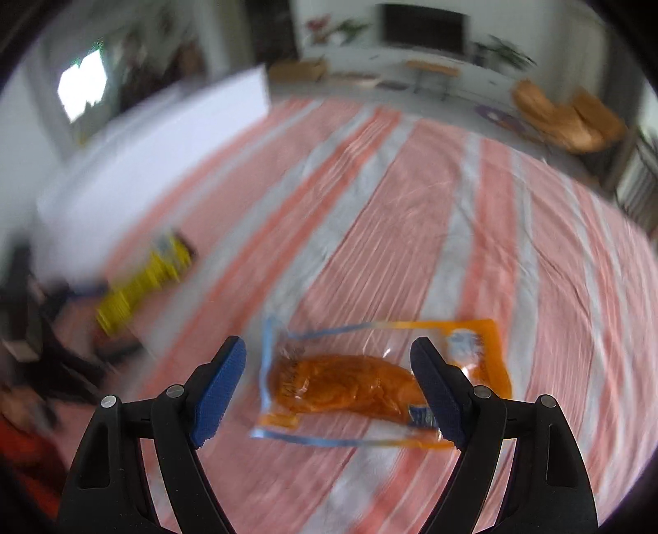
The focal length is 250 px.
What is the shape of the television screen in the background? The television screen is rectangular.
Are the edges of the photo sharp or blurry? Blurry
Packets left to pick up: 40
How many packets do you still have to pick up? 40 packets
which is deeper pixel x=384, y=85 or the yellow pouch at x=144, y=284 Pixel x=384, y=85
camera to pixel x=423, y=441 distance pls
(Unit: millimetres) 131mm
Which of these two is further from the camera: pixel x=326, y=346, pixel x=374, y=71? Pixel x=374, y=71
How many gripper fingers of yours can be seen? Two of your gripper fingers can be seen.
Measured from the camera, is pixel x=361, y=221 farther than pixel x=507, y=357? Yep
